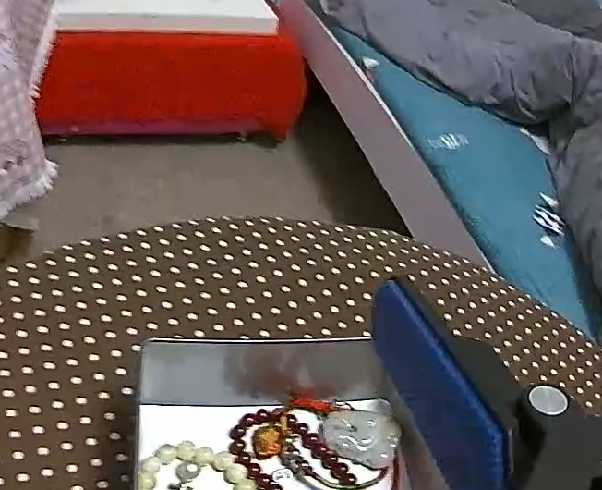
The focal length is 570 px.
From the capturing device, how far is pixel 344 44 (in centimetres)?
129.4

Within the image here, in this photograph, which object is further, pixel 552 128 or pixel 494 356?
pixel 552 128

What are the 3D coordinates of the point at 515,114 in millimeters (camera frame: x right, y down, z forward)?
(478, -255, 1163)

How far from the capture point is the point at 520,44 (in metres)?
1.156

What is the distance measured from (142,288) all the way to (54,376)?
3.03 inches

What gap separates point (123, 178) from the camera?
137.3cm

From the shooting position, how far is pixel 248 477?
0.261 meters

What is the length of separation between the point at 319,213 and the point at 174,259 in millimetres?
1150

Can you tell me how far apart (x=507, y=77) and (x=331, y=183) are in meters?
0.603

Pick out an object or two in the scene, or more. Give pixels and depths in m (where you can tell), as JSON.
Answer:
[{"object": "dark red bead bracelet", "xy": [270, 465]}, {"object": "silver metal tin", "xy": [174, 368], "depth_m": 0.243}, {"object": "pale green bead bracelet", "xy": [201, 456]}, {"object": "round brown polka-dot table", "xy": [35, 479], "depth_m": 0.230}, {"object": "grey quilt", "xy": [561, 72], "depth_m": 1.050}, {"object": "red bench", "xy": [174, 81], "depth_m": 1.331}]

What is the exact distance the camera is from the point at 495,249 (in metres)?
0.896

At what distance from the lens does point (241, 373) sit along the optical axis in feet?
0.843

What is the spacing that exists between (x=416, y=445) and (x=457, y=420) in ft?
0.737

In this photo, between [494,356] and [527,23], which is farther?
[527,23]

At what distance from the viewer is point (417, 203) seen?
1.081 m

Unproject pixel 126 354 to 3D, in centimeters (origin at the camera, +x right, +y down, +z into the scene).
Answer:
(-9.0, 6.0, 29.2)

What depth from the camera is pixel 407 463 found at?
0.943 feet

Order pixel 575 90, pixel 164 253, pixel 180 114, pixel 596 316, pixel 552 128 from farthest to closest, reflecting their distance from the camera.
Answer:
pixel 180 114 → pixel 552 128 → pixel 575 90 → pixel 596 316 → pixel 164 253
